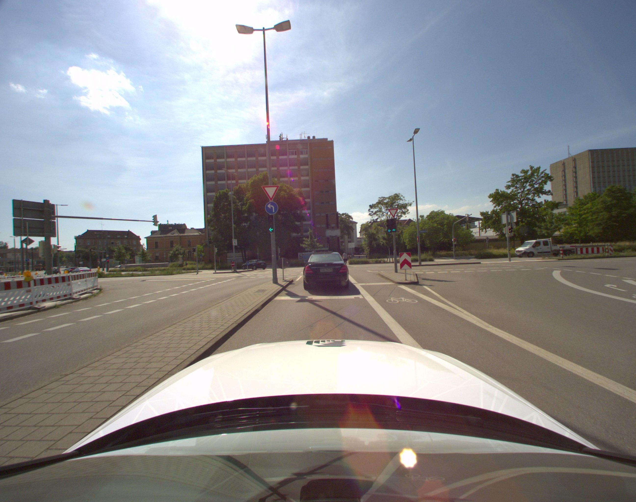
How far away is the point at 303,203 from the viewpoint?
55.0 metres

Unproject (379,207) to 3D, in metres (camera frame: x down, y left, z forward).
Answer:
(-12.22, -16.69, 69.13)

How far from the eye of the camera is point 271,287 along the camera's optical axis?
9.50m

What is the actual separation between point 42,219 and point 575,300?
28.4m

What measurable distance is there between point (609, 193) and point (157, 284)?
7025 centimetres

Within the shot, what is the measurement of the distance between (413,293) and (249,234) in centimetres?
4273

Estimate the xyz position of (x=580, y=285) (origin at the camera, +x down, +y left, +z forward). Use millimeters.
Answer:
(1277, -9369, 8654)

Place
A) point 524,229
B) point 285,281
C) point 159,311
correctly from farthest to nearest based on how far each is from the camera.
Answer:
point 524,229 > point 285,281 > point 159,311

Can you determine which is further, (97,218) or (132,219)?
(132,219)

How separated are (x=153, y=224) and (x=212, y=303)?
876 inches

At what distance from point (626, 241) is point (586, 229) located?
5131 millimetres

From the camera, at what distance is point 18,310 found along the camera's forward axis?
7.92 m

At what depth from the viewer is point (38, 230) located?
646 inches

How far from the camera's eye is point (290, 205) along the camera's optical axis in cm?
5358

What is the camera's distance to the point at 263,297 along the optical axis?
7.46 m

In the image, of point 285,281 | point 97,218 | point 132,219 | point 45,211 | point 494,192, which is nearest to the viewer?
point 285,281

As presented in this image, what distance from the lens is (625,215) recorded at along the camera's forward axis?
41.0 meters

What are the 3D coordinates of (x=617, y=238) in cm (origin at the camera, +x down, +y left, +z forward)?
(-208, -5417, 4368)

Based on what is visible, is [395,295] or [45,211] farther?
[45,211]

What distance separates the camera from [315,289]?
9.44m

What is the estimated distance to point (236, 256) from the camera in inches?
2542

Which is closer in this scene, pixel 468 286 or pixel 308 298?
pixel 308 298

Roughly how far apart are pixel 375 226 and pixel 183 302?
72.3 metres
